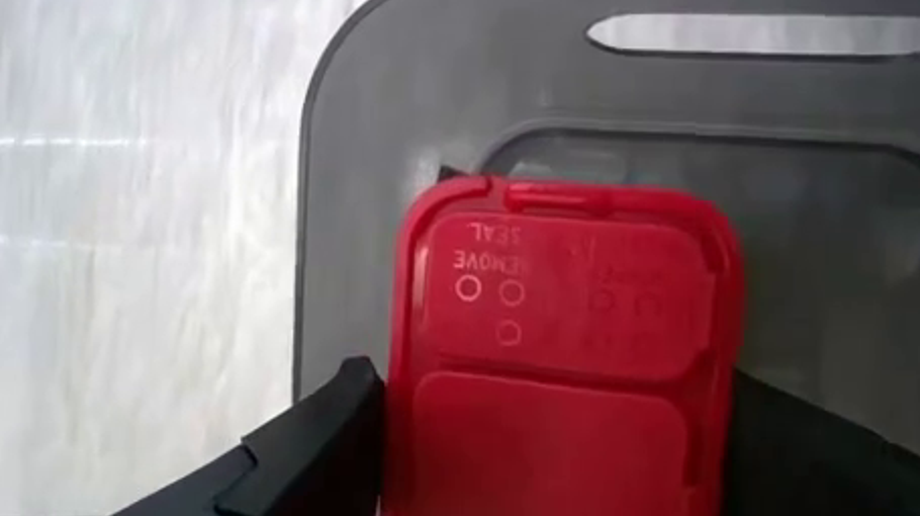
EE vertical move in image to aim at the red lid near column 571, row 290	up
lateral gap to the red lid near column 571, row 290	right by 0.003 m
